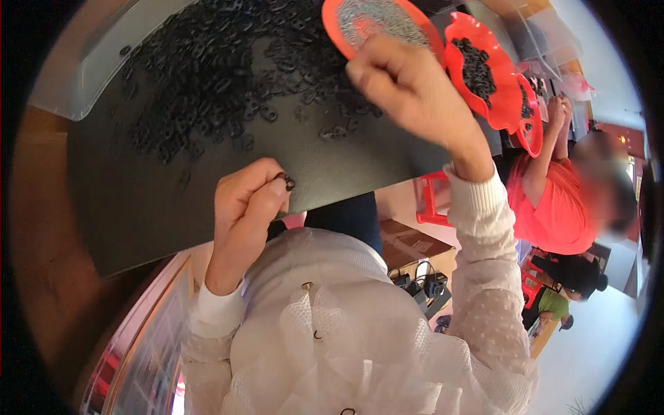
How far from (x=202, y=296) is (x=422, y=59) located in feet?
0.98

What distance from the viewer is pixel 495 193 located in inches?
7.04

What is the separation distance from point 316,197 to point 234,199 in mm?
114

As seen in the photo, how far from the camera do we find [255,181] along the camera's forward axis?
155 mm

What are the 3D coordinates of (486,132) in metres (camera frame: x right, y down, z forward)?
(0.302, -0.156, 0.315)

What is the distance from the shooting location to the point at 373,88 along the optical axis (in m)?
0.14

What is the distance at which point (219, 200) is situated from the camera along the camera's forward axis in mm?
149

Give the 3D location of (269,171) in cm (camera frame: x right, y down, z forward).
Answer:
(-5.1, -3.2, 16.1)

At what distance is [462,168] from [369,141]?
11.9 cm

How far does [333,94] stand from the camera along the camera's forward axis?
0.22m

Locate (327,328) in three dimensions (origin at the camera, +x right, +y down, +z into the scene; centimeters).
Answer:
(-0.6, 11.6, 18.8)

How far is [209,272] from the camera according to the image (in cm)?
18.2

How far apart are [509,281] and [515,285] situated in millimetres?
17

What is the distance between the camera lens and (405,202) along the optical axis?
114.8 cm

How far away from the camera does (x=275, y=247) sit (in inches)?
14.15

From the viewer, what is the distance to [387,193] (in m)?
1.14
